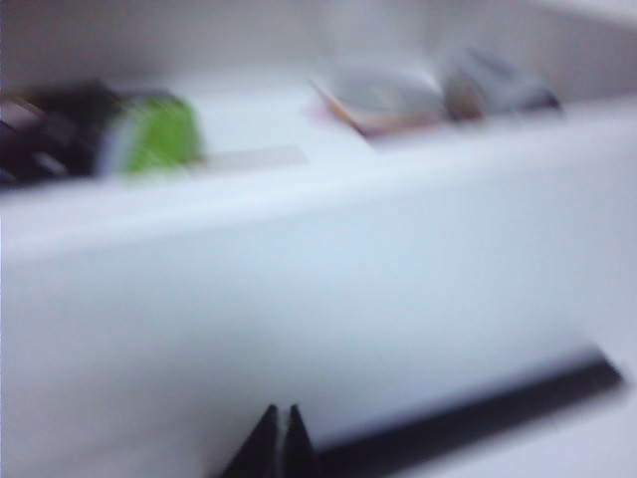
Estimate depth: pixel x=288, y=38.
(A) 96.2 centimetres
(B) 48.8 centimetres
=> (B)
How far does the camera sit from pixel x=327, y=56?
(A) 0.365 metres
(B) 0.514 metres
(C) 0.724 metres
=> (B)
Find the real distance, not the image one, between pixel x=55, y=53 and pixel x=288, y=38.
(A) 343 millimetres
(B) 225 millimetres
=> (B)
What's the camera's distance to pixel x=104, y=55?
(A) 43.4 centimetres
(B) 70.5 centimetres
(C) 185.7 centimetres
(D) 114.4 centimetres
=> (A)
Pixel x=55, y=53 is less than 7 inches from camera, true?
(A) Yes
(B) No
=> (B)
